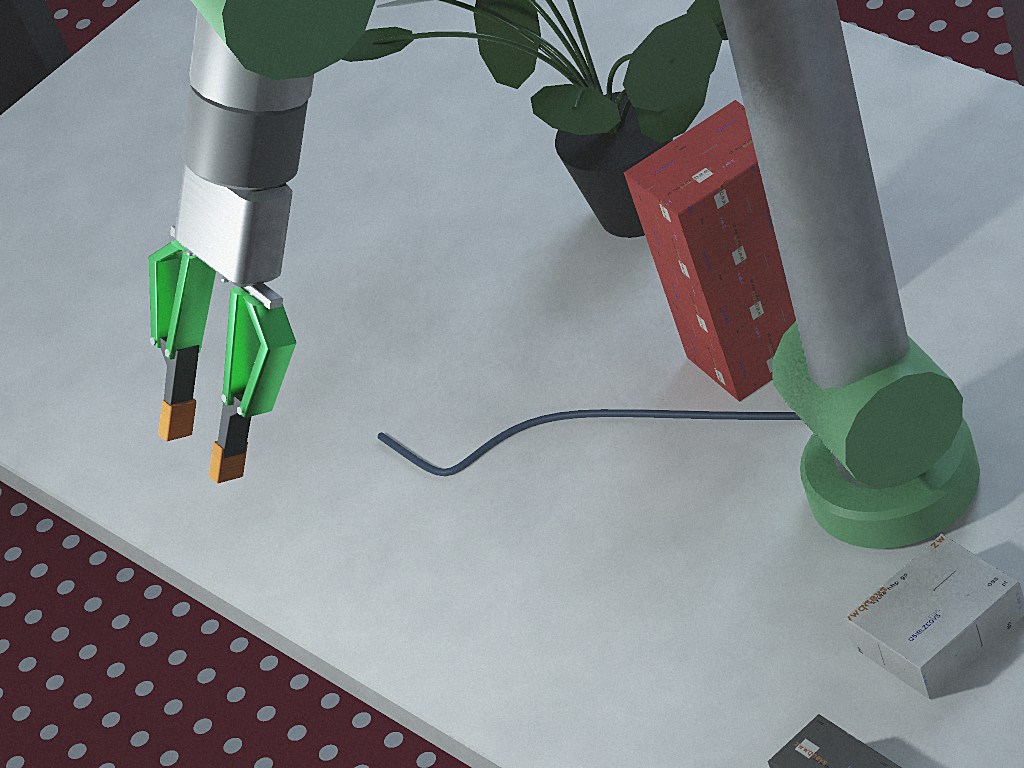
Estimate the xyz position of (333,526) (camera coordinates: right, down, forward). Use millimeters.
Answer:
(-125, 100, 2328)

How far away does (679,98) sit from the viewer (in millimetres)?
2289

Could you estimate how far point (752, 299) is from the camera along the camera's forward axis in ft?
7.411

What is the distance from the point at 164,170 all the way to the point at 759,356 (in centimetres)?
61.4

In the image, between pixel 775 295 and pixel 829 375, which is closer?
pixel 829 375

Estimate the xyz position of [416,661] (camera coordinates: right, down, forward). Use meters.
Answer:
(-0.064, 0.185, 2.214)

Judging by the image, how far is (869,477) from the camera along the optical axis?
211.7 centimetres

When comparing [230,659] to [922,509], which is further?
[230,659]

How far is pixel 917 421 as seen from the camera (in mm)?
2108

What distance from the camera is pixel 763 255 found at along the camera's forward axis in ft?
7.362

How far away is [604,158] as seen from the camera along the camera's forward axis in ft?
7.891

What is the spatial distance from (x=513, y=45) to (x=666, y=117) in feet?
0.416

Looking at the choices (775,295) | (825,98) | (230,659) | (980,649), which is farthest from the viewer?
(230,659)

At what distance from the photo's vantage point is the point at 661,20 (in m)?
2.633

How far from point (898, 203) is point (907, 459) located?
1.089ft

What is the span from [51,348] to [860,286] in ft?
2.519

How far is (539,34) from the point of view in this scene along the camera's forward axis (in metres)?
2.403

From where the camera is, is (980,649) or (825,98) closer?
(825,98)

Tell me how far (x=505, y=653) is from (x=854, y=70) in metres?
0.592

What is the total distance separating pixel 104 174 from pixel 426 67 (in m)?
0.276

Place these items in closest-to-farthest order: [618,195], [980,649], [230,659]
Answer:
[980,649] → [618,195] → [230,659]

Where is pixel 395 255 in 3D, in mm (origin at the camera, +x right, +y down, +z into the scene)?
(-88, -98, 2519)

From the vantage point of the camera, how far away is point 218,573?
2327mm
